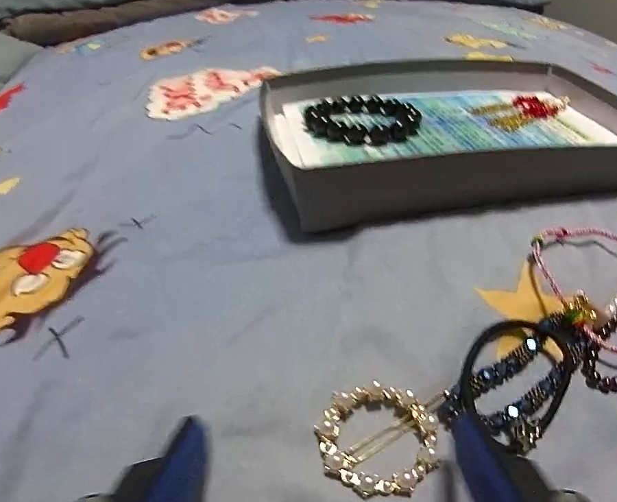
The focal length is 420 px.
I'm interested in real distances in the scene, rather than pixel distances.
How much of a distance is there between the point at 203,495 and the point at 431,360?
0.301 feet

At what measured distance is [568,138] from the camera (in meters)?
0.290

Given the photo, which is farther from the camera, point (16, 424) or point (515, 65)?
point (515, 65)

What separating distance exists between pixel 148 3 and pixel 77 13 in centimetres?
21.0

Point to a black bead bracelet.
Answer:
[363, 119]

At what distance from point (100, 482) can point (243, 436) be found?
0.051 m

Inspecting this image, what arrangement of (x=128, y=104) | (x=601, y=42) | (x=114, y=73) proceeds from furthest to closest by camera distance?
(x=601, y=42)
(x=114, y=73)
(x=128, y=104)

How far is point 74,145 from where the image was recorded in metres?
0.332

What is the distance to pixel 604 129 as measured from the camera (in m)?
0.302

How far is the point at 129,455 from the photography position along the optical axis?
0.376ft

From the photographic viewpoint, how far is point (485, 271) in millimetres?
177

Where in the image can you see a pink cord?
(598, 286)

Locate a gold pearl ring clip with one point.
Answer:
[377, 452]

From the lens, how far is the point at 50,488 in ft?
0.344

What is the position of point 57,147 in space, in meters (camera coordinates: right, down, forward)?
(-0.231, -0.104, 0.335)

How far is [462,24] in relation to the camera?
731 mm

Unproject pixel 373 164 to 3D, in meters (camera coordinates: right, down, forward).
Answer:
(0.029, -0.040, 0.189)

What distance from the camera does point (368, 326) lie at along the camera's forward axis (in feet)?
0.514

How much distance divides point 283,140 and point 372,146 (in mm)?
65

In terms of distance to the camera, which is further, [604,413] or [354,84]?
[354,84]

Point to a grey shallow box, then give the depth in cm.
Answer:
(502, 186), 20.7 cm
